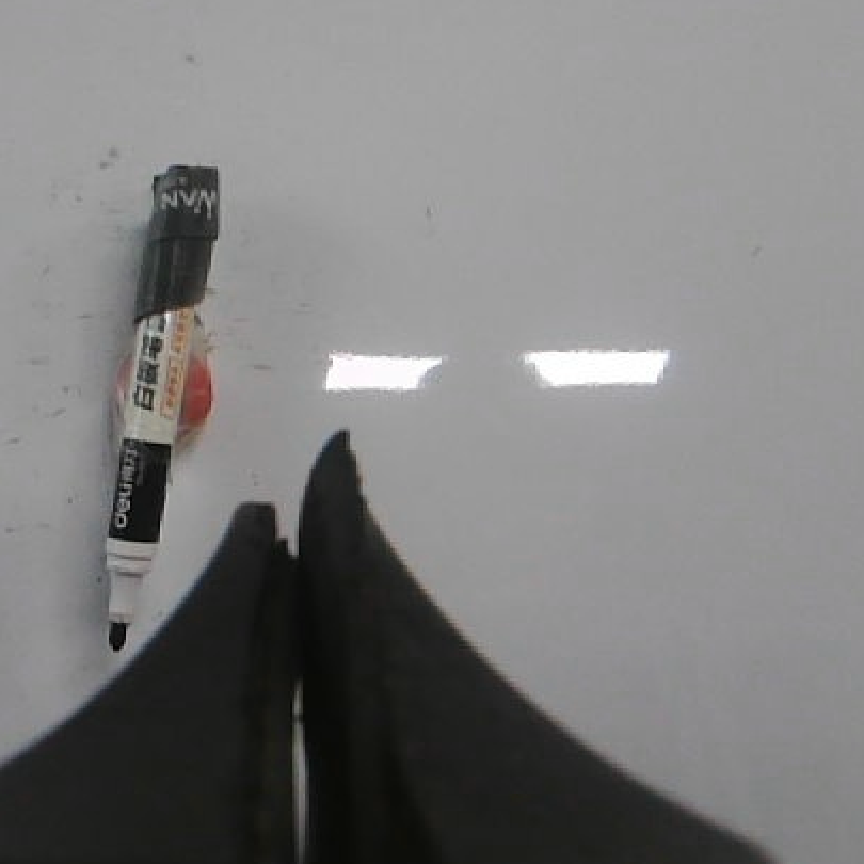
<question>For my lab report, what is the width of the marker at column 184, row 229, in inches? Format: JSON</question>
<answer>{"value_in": 0.6}</answer>
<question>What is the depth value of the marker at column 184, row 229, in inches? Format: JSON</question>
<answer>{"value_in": 11.8}</answer>
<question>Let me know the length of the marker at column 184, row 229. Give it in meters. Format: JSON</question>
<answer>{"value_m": 0.145}</answer>
